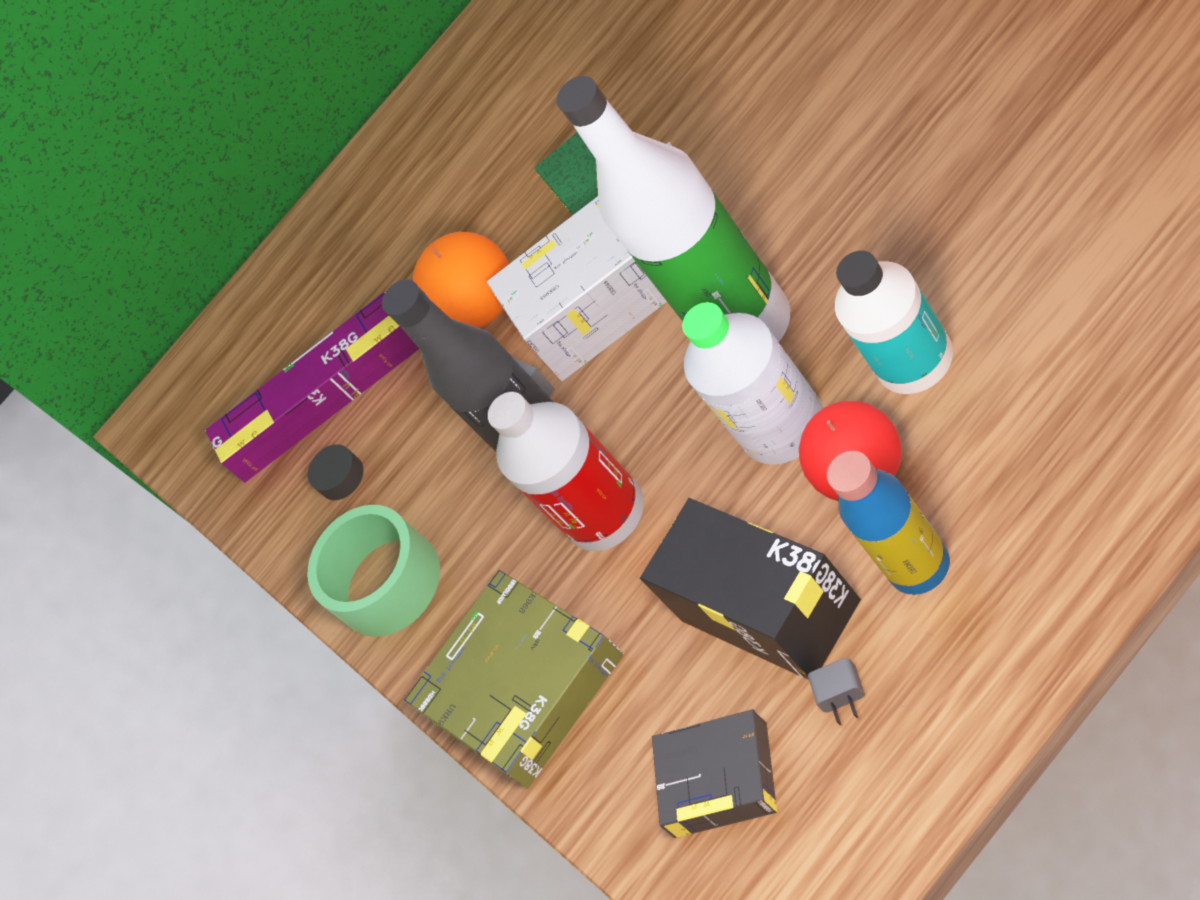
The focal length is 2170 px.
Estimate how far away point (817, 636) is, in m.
1.50
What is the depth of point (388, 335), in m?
1.81
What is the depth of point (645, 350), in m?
1.73
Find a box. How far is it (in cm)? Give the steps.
Location: (310, 390)
Edge pixels: (292, 363), (332, 415)
Size in the image = √((332 - 292)² + (415 - 363)²) = 66 px
Actual size ≈ 5.6 cm
Distance from the camera = focal length × actual size / size in the image = 2170 × 5.6 / 66 = 184.1 cm
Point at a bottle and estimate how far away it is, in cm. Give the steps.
Location: (670, 216)
Edge pixels: (624, 245), (709, 186)
Size in the image = √((709 - 624)² + (245 - 186)²) = 103 px
Actual size ≈ 7.4 cm
Distance from the camera = focal length × actual size / size in the image = 2170 × 7.4 / 103 = 155.9 cm
